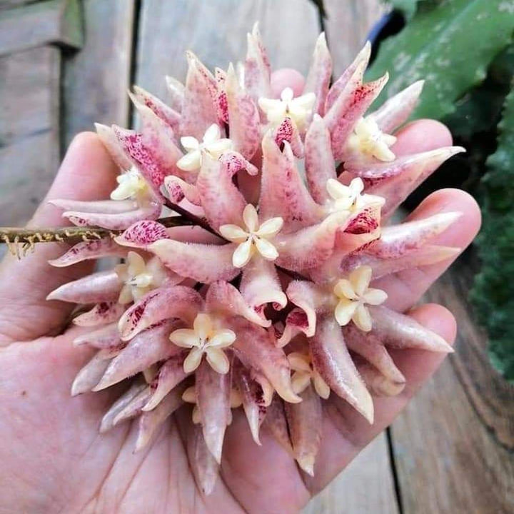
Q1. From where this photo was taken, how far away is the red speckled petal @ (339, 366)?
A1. Around 27.6 centimeters

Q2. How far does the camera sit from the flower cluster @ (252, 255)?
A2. Around 27.2 centimeters

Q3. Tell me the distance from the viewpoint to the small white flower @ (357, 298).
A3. Around 27.4 centimeters

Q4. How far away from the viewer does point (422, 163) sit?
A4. Around 28.6 centimeters

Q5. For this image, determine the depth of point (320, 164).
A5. Around 28.4 centimeters

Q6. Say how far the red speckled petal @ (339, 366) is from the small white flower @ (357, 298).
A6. Around 1.9 centimeters

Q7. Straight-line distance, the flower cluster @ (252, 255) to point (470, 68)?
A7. Around 12.2 centimeters

